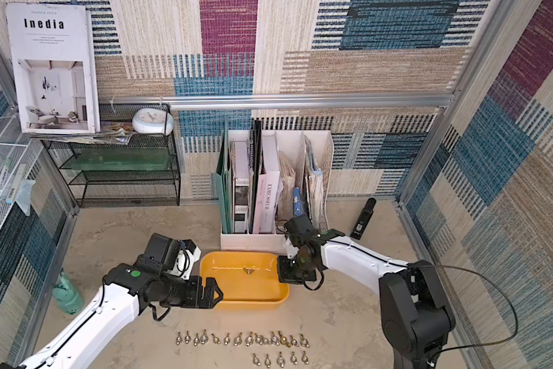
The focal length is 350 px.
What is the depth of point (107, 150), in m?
1.092
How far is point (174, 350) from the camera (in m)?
0.902
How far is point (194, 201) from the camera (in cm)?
126.3
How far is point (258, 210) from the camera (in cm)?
95.8
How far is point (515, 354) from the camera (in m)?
0.805
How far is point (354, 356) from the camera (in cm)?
88.6
